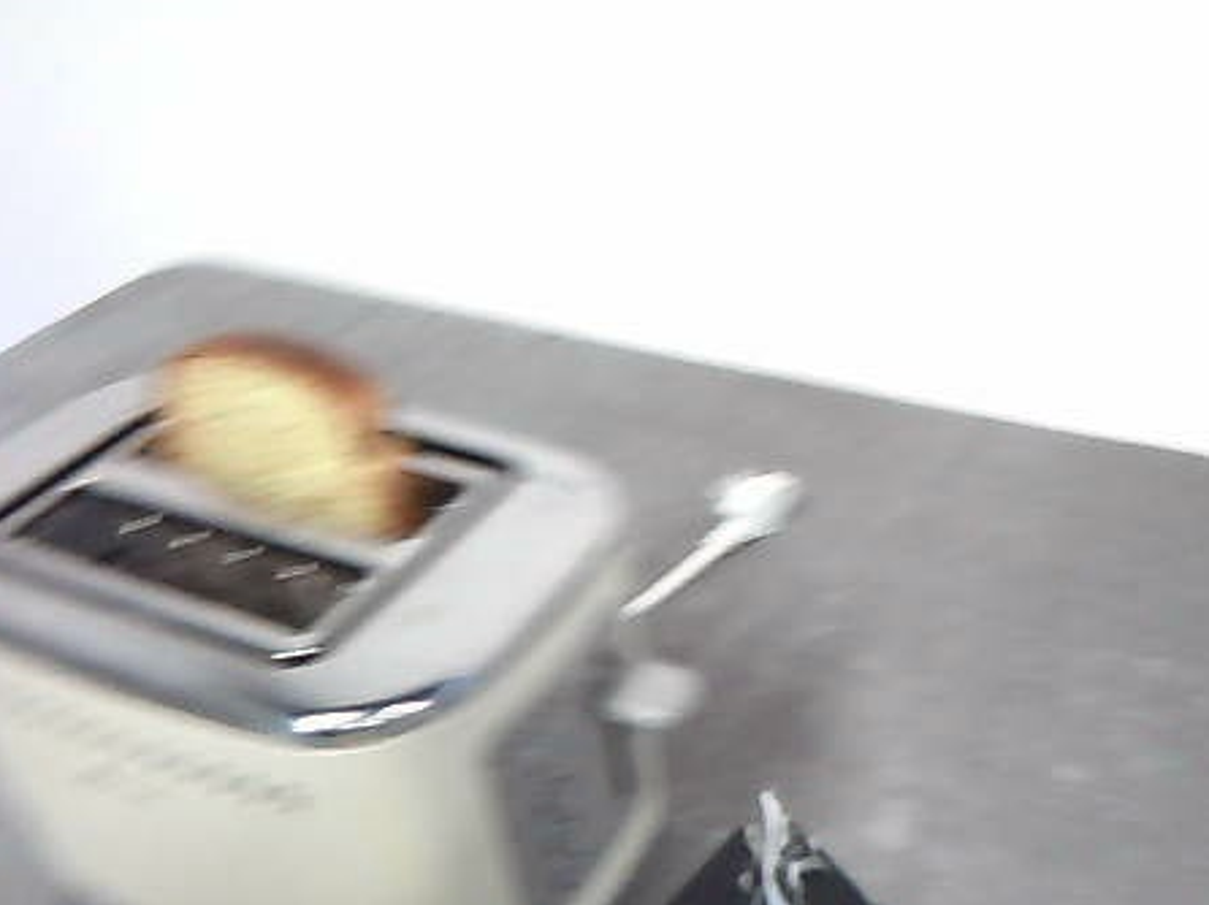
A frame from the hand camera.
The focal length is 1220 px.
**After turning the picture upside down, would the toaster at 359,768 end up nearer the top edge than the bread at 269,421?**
Yes

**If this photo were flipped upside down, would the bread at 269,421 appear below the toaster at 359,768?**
Yes

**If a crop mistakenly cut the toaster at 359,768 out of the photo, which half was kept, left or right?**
Right

